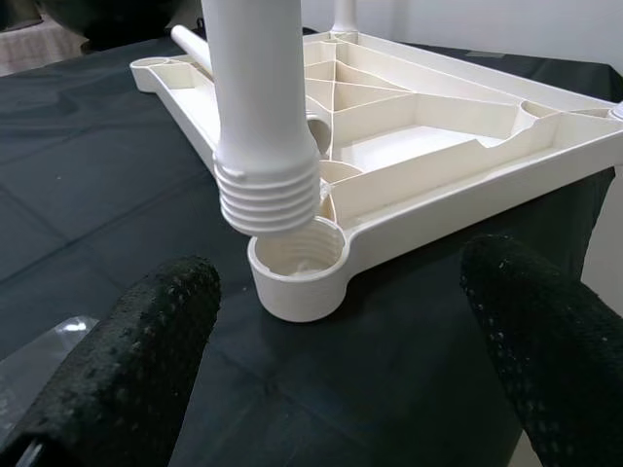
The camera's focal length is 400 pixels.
Can you tell me whether the spot at (75, 129) or the spot at (210, 326) is closer to the camera? Format: JSON
=> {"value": "spot at (210, 326)"}
quick q: the spot at (381, 431) under 100 mm from the cam? Format: JSON
=> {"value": false}
dist the spot at (210, 326) to the spot at (381, 431)? Report lengths in millimeters. Format: JSON
=> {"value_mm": 106}
How far does the camera sit from the spot at (571, 354)? Report lengths in millimeters. Format: JSON
=> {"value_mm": 64}
